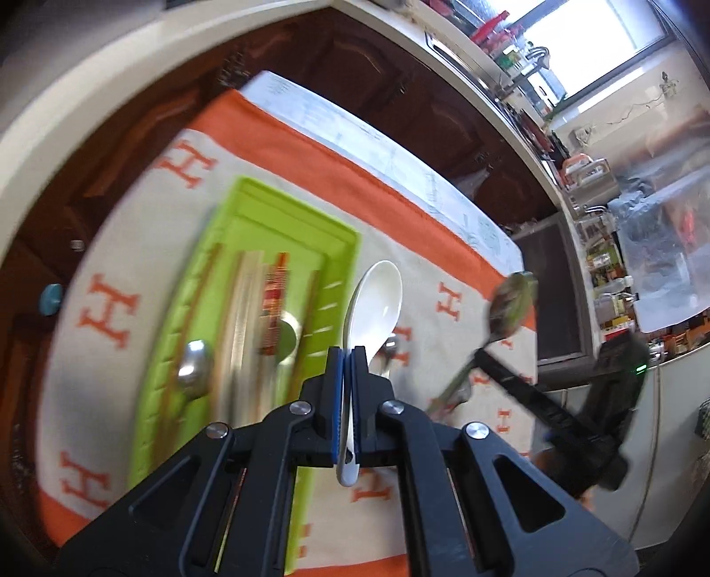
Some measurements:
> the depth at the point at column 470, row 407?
0.317 metres
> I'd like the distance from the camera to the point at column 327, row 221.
0.235 metres
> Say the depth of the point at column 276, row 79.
0.342 metres
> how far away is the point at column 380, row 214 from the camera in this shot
0.336 metres
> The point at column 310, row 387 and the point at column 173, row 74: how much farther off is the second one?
0.114 metres
